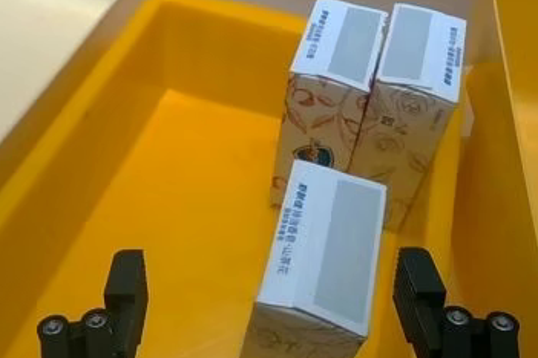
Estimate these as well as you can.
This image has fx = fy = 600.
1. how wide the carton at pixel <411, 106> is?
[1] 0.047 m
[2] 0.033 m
[2]
